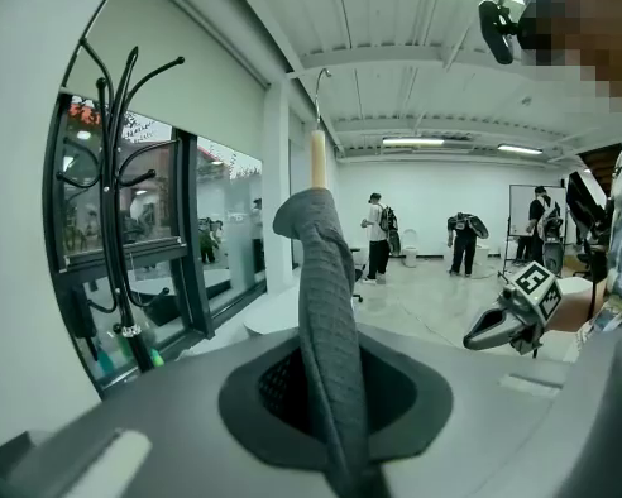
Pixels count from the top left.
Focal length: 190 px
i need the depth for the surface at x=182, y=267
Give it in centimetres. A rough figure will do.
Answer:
about 112 cm
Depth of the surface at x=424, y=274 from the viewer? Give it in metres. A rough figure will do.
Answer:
about 3.28 m
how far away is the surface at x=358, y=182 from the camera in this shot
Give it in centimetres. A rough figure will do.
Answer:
about 422 cm
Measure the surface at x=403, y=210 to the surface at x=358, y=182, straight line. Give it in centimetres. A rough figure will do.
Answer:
about 126 cm
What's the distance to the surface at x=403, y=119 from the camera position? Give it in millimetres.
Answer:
about 2601 mm
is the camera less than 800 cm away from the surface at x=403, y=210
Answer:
yes
